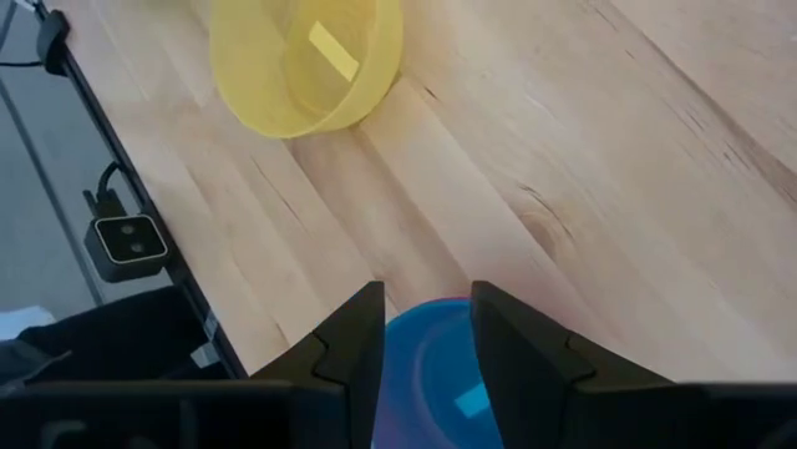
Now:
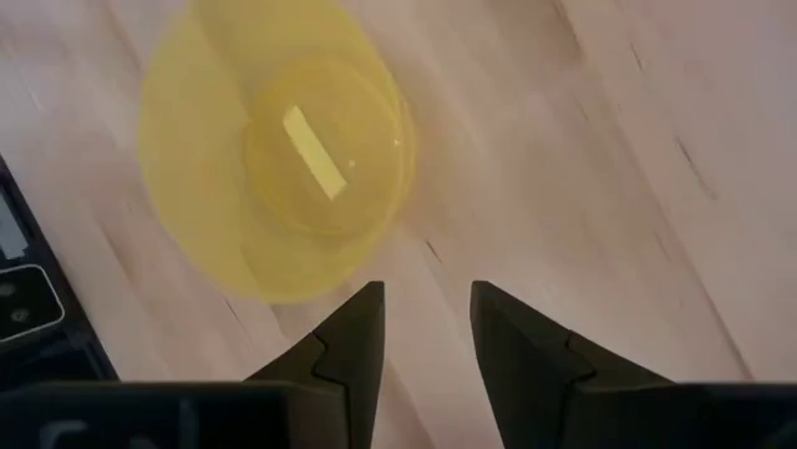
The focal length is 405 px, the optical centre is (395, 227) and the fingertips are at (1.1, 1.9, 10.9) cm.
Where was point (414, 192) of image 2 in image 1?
[407, 50]
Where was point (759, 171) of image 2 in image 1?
out of view
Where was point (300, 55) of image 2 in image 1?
out of view
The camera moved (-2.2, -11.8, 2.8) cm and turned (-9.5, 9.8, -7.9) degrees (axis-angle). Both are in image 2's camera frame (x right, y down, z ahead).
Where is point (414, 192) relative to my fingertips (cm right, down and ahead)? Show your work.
Match in image 1: (407, 50)
Lens distortion: small
Without the rotation = (407, 50) rotated by (9.5, -9.8, 7.9) degrees = (367, -39)
Parallax in y = -39 - 192 = -231 px
Pixels from centre = -39 - 227 = -266 px
Depth = (focal length · move down - pixels from centre · move ahead) / parallax = (405 · (-11.8) - (-266) · 2.8) / (-231) = (-4779 - (-744.8)) / (-231) = -4034.2 / (-231) = 17.5 cm
Right of the camera = (x - centre x) · depth / focal length = (414 - 395) · 17.5 / 405 = 0.8 cm
Down from the camera = (y - centre y) · depth / focal length = (192 - 227) · 17.5 / 405 = -1.5 cm
From the fingertips = (right, down, depth) - fingertips = (0.8, -1.5, 17.5) - (1.1, 1.9, 10.9) = (-0.3, -3.4, 6.6) cm
Between the fingers? no
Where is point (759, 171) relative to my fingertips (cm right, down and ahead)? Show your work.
Match in image 1: out of view, so can't triangulate
Depth ≈ 13.4 cm
Right of the camera ≈ 12.2 cm
Down from the camera ≈ -1.9 cm
From the fingertips = (right, down, depth) - fingertips = (12.2, -1.9, 13.4) - (1.1, 1.9, 10.9) = (11.1, -3.8, 2.5) cm
Between the fingers? no
